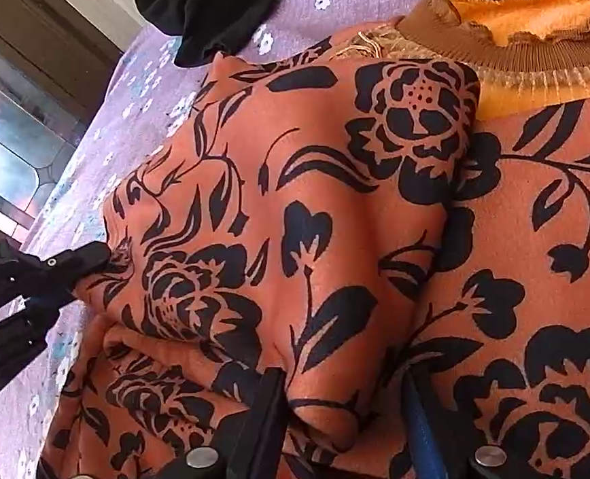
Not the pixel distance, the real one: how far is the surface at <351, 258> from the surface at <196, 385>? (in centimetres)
~8cm
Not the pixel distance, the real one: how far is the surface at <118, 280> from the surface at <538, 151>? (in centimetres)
~20cm
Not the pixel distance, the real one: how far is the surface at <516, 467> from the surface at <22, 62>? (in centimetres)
~120cm
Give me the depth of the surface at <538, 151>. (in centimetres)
~13cm
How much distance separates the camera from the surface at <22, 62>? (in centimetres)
~84cm
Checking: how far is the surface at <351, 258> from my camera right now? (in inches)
~5in
